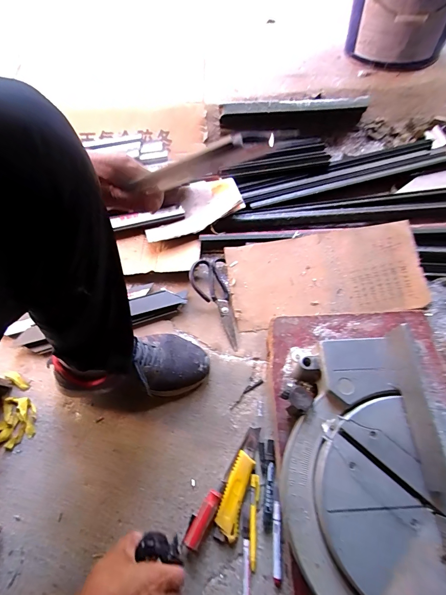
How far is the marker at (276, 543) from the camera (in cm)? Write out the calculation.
Edges: (277, 499), (277, 587)
Physical size parallel to the image plane ≈ 14.0 cm
Apparent size = 587 - 499 = 88 px
Focal length ≈ 340 px
Depth = focal length · physical size / apparent size = 340 · 14.0 / 88 = 54.1 cm
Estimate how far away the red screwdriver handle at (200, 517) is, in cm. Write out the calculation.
Edges: (217, 490), (187, 549)
Physical size parallel to the image plane ≈ 10.6 cm
Apparent size = √((217 - 187)² + (549 - 490)²) = 66 px
Depth = focal length · physical size / apparent size = 340 · 10.6 / 66 = 54.6 cm
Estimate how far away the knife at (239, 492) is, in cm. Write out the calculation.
Edges: (251, 427), (222, 541)
Physical size parallel to the image plane ≈ 19.9 cm
Apparent size = √((251 - 222)² + (541 - 427)²) = 118 px
Depth = focal length · physical size / apparent size = 340 · 19.9 / 118 = 57.3 cm
